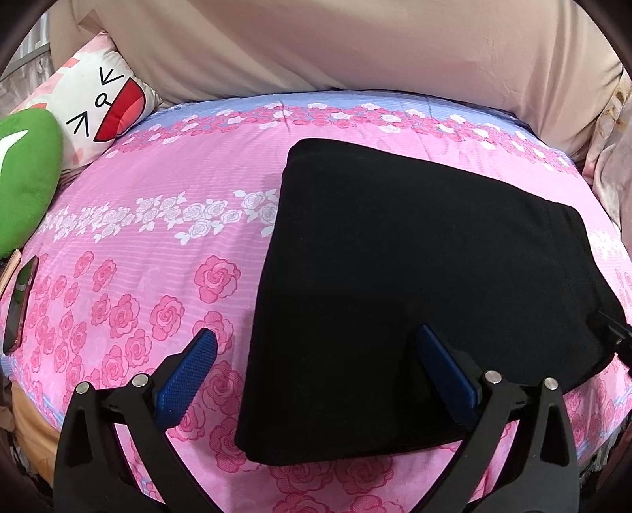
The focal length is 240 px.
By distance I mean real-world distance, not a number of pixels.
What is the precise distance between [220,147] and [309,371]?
331mm

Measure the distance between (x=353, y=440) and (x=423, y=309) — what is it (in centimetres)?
7.6

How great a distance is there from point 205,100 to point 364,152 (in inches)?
21.46

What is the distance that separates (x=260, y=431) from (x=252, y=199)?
20.2cm

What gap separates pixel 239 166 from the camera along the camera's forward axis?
27.4 centimetres

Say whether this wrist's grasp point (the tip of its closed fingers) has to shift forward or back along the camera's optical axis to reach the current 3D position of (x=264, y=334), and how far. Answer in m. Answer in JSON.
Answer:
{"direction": "back", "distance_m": 0.022}

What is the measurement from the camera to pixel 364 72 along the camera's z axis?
0.385 meters

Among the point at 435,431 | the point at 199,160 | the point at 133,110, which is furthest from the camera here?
the point at 133,110

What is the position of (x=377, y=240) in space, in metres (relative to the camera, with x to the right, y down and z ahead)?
(0.037, -0.010, 0.140)

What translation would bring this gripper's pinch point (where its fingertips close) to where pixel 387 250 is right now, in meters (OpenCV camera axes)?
(0.042, -0.038, 0.006)

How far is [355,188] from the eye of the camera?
16.6 cm

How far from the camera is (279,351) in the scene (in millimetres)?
104

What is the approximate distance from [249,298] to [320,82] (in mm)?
492

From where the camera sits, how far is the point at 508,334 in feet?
0.360

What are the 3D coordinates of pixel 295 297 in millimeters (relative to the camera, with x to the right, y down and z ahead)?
(-9, 20, 115)

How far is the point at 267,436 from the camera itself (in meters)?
0.085

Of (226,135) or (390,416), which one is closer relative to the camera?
(390,416)

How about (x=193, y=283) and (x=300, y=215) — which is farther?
(x=193, y=283)

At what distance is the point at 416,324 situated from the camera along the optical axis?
0.374ft

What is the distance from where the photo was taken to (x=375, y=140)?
30.6 centimetres

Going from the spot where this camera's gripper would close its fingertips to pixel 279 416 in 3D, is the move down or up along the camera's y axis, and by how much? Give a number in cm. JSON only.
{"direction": "down", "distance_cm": 3.7}

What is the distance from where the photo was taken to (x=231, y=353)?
140 millimetres

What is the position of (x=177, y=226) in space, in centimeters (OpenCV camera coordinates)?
(-13.8, -3.0, 21.6)

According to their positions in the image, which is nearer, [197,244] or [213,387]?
[213,387]

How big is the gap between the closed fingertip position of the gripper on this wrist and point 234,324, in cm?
5.9

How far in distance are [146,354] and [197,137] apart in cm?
36.6

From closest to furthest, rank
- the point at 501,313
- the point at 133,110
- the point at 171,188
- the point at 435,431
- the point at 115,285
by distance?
1. the point at 435,431
2. the point at 501,313
3. the point at 115,285
4. the point at 171,188
5. the point at 133,110
